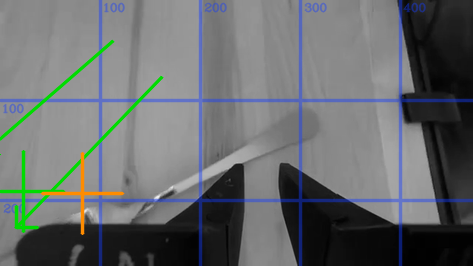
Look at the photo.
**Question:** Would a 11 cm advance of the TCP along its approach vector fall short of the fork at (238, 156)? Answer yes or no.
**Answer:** no

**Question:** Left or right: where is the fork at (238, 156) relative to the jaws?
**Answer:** left

